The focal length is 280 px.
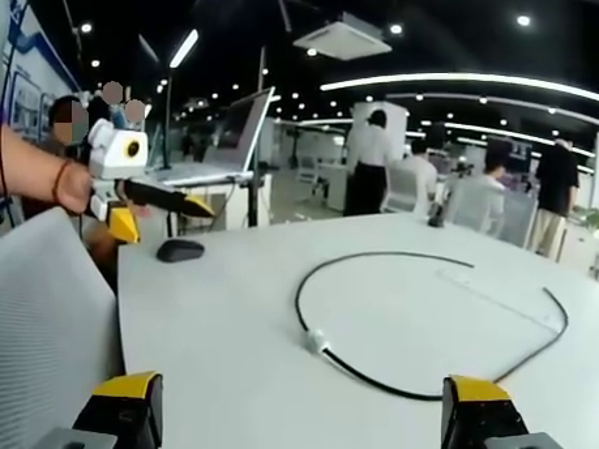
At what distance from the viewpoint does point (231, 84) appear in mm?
4645

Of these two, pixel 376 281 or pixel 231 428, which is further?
pixel 376 281

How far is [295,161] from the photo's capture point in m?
5.173

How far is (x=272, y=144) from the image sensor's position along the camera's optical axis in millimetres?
5261

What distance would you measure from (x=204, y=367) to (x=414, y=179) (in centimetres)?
292.1

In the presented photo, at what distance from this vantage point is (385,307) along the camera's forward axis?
39.8 centimetres

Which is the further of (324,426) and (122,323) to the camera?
(122,323)

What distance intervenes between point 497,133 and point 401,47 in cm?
275.6

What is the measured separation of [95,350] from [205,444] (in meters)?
0.177

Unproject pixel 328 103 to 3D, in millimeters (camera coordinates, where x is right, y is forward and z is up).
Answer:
(591, 5266, 2481)

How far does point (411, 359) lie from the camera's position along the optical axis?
0.280m

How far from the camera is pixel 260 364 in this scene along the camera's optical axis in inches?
10.38

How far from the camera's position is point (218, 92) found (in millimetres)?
4673

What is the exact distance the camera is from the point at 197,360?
25.5cm

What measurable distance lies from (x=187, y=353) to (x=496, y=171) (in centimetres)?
303.0

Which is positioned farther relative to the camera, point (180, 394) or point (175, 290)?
point (175, 290)

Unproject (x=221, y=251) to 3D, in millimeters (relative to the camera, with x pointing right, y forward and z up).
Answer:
(-165, 565, -55)

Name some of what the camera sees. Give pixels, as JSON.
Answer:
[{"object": "cable", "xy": [389, 389]}]
